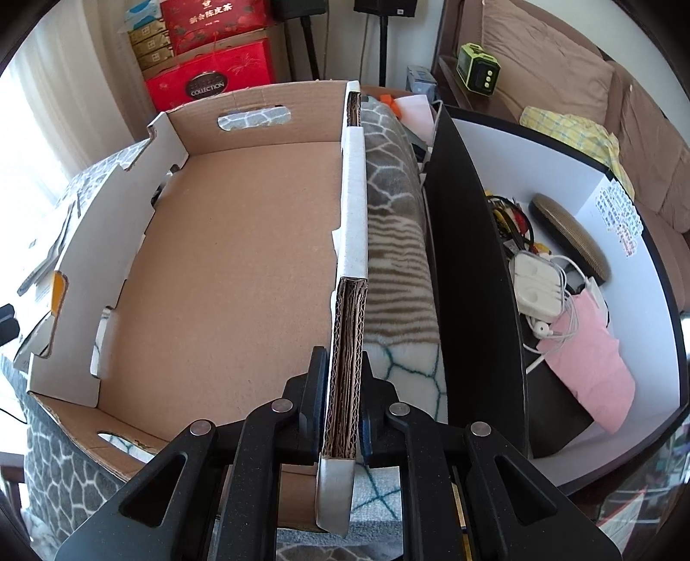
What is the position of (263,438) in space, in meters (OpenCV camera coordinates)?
(-0.020, 0.041, 0.062)

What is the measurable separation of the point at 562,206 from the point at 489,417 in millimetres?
318

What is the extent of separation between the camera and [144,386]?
12.3cm

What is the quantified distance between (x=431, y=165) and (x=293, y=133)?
0.540ft

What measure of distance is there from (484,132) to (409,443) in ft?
1.016

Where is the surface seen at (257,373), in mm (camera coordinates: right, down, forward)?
(-42, 44, 127)

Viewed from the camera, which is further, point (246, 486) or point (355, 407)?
point (355, 407)

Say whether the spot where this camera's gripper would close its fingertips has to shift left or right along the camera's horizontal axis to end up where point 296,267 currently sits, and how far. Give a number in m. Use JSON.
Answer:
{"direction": "left", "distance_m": 0.026}

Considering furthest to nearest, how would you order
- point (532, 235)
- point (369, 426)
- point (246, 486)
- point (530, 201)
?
point (530, 201), point (532, 235), point (369, 426), point (246, 486)

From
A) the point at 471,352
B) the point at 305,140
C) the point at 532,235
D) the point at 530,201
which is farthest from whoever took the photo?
the point at 530,201

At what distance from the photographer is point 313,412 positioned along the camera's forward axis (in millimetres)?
75

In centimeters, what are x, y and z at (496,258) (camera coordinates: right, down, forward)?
(8.6, -1.6, 12.7)

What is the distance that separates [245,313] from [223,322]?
0.046 feet

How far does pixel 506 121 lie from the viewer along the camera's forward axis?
8.27 inches

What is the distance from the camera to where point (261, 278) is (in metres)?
0.152

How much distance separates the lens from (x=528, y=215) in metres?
0.287

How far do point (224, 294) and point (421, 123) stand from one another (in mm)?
645

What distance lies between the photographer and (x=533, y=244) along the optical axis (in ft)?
0.813

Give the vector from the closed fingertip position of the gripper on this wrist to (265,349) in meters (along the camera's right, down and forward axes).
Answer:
(-0.039, -0.004, 0.004)

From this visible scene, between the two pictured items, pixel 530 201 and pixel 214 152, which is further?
pixel 530 201

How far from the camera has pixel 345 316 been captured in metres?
0.085

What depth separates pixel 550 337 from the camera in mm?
177

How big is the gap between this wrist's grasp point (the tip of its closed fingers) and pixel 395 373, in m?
0.029

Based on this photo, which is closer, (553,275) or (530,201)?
(553,275)

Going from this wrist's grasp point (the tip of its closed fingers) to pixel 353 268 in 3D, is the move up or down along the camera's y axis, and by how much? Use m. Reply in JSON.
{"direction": "up", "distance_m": 0.043}

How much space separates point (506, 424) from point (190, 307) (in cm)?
18.4

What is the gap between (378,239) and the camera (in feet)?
0.559
